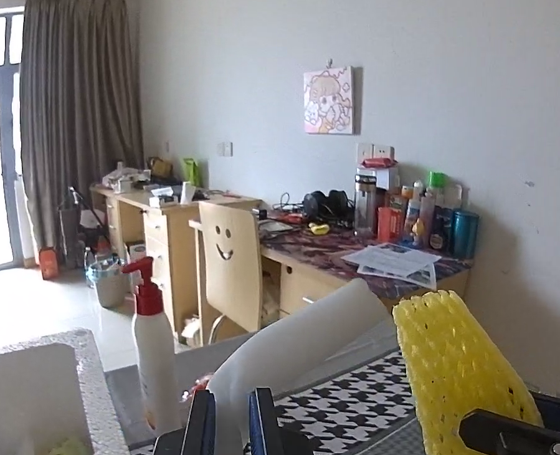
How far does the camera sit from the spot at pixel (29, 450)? About 21.0 cm.
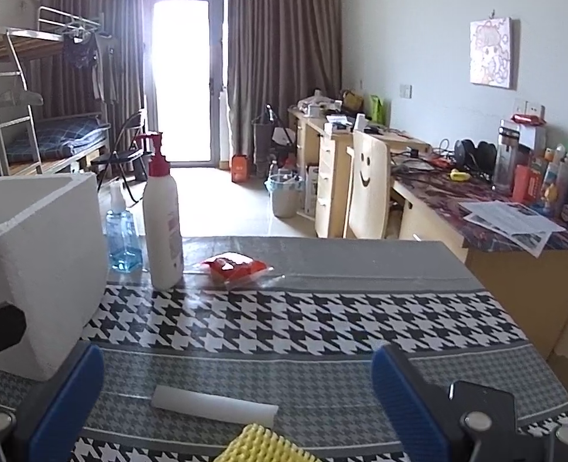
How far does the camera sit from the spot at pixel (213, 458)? About 23.4 cm.
